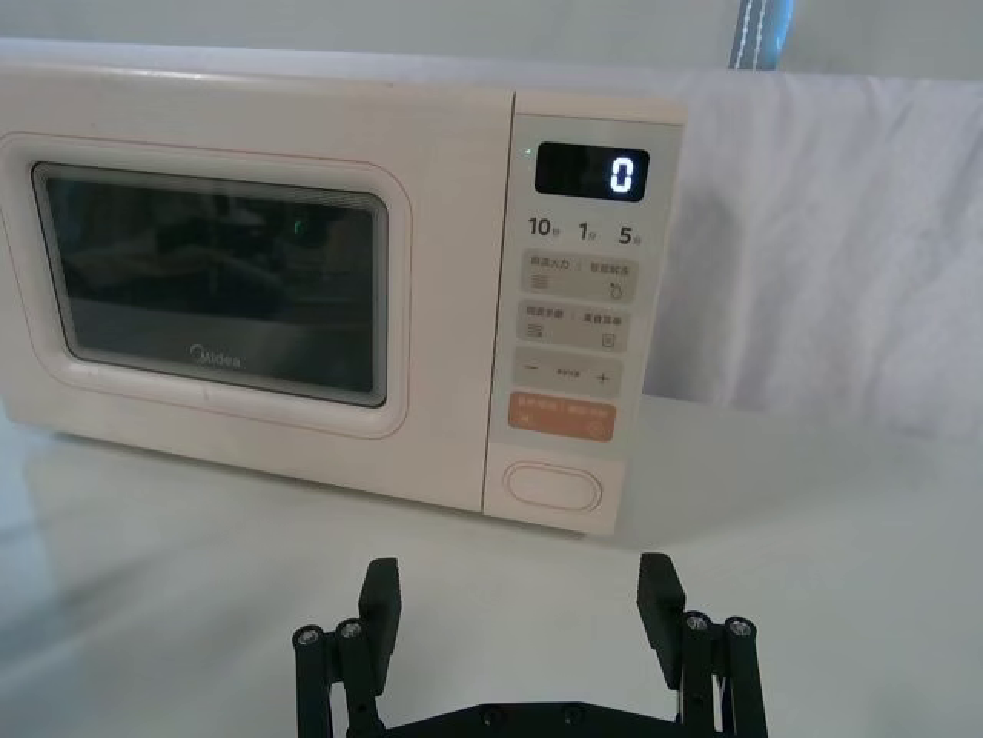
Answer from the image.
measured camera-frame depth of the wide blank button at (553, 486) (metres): 0.357
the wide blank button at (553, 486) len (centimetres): 5.8
